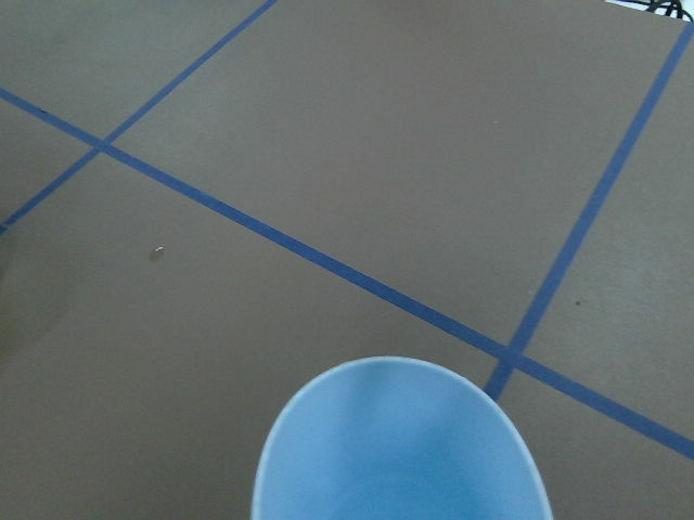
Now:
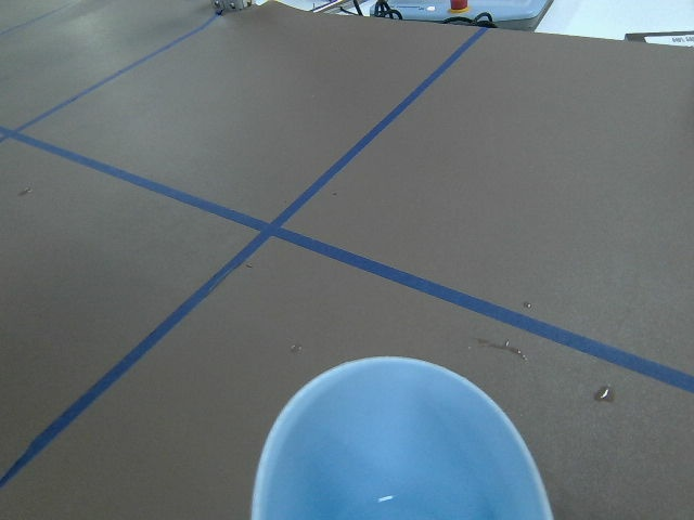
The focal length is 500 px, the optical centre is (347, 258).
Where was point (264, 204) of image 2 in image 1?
[486, 308]
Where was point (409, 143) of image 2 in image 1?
[647, 219]
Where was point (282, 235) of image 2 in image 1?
[528, 367]
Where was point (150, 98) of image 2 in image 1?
[268, 99]
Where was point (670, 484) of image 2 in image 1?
out of view
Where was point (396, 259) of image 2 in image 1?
[692, 425]
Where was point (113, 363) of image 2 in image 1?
out of view
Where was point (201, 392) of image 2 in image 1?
out of view
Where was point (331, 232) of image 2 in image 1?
[592, 368]
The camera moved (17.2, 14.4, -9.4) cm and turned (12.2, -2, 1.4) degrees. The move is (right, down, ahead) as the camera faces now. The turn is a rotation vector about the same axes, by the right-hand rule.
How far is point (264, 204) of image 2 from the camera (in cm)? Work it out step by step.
Same point in image 1: (486, 308)
Lens distortion: small
Without the rotation = (486, 308) rotated by (-12.2, 2, -1.4) degrees = (514, 417)
Shift in x = 514 - 264 = 250 px
Pixels from centre = 514 - 347 = 167 px
Depth = (focal length × move right - pixels from centre × move ahead) / shift = (500 × 17.2 - 167 × (-9.4)) / 250 = (8600 - (-1569.8)) / 250 = 10169.8 / 250 = 40.7 cm
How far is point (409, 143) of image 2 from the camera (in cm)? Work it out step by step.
Same point in image 1: (647, 219)
Lens distortion: small
Without the rotation = (647, 219) rotated by (-12.2, 2, -1.4) degrees = (673, 318)
Shift in x = 673 - 409 = 264 px
Pixels from centre = 673 - 347 = 326 px
Depth = (focal length × move right - pixels from centre × move ahead) / shift = (500 × 17.2 - 326 × (-9.4)) / 264 = (8600 - (-3064.4)) / 264 = 11664.4 / 264 = 44.2 cm
